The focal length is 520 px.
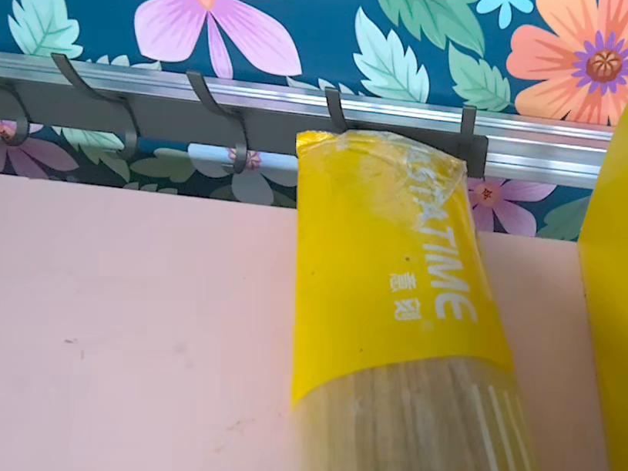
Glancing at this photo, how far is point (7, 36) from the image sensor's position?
42.9cm

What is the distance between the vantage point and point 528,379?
0.608 feet

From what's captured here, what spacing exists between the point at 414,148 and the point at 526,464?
6.64 inches

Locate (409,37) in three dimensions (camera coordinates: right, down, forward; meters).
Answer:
(0.063, -0.117, 0.333)

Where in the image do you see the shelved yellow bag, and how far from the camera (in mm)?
[400, 328], 171 mm

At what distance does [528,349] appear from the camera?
7.70 inches

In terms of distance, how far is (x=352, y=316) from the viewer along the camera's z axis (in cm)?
17.9

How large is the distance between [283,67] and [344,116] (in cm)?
5.5

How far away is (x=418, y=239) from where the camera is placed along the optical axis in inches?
8.02

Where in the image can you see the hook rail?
(80, 100)

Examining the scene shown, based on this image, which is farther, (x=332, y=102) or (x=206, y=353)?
(x=332, y=102)

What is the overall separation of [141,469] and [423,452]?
98mm

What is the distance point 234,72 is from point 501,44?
18.3cm

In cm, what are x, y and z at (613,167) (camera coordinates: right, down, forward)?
(11.9, -2.6, 18.7)

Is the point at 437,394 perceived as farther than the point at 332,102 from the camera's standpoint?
No

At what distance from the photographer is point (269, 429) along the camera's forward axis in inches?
7.42

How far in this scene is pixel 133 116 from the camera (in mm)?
391

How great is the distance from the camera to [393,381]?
15.7cm

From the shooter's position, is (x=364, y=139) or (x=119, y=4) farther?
(x=119, y=4)
